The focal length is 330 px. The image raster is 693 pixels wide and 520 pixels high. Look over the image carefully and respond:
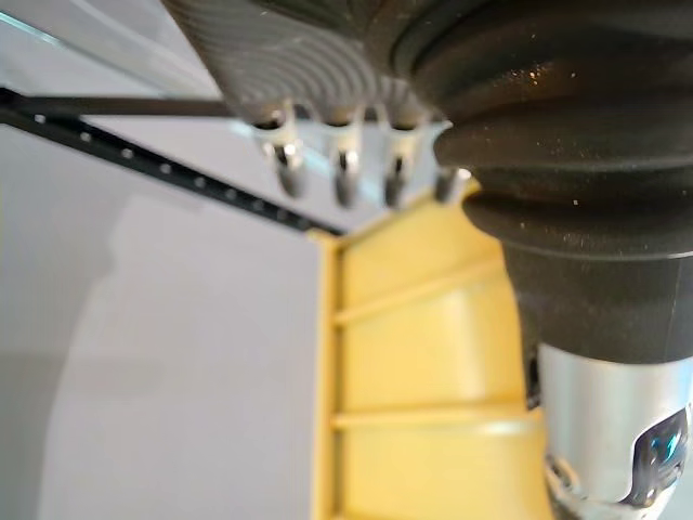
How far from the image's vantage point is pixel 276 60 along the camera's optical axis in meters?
0.081

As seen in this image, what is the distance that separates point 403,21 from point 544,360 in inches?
3.33

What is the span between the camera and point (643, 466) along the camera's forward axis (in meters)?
0.079

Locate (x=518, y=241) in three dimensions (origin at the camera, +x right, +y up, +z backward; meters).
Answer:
(0.034, 0.006, -0.069)

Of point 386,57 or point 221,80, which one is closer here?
point 386,57

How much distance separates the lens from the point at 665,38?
0.043 metres

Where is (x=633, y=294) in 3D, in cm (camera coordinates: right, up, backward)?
(5.3, -0.5, -6.3)

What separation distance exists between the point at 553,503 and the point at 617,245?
0.117 metres

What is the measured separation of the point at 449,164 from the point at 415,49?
2.4 cm

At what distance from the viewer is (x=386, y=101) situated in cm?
10.1

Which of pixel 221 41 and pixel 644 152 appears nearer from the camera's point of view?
pixel 644 152

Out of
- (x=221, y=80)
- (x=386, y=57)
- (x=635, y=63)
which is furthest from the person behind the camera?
(x=221, y=80)

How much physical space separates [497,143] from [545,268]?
3.1 centimetres

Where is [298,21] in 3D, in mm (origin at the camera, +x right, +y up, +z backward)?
(-13, 55, -73)

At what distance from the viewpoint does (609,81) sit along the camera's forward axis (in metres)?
0.049

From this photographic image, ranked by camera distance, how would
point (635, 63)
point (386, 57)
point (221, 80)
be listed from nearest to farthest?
1. point (635, 63)
2. point (386, 57)
3. point (221, 80)

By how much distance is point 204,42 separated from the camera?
7.6 cm

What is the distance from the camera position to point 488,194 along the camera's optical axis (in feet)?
0.243

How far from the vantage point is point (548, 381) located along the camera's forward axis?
0.287ft

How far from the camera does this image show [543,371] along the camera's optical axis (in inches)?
3.50

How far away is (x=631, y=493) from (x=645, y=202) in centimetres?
7.6

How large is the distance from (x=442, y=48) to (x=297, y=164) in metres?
0.121

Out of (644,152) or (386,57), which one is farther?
(386,57)
